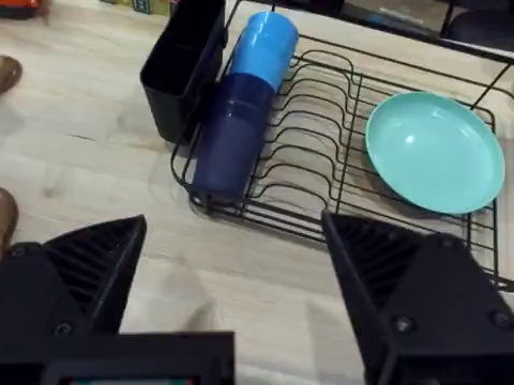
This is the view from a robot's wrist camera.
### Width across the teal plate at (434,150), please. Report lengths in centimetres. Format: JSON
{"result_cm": 17.7}

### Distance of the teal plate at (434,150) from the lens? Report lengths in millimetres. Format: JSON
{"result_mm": 513}

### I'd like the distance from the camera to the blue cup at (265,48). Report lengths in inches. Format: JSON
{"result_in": 18.7}

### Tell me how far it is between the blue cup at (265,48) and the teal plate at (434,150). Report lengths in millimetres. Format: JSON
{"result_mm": 258}

